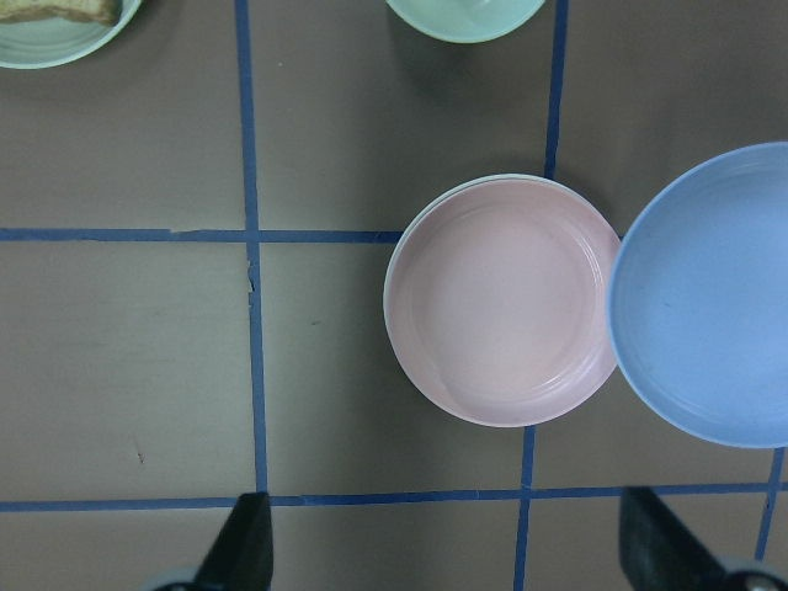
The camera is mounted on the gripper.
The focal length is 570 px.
Could you estimate how far the blue plate @ <698, 282> is from the fingertips of the gripper?
366 millimetres
Could you estimate how far the pink plate @ <499, 273> is from the fingertips of the gripper?
348 millimetres
